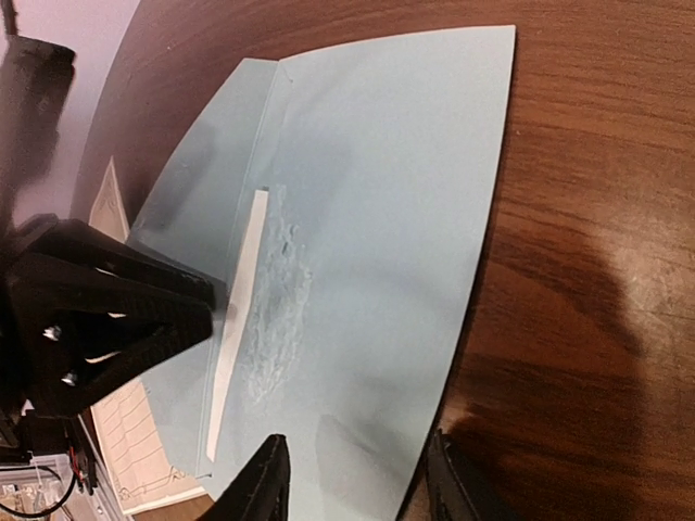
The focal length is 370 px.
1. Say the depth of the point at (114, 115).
The point at (114, 115) has a depth from the camera of 0.335 m.
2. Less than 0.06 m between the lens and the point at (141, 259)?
no
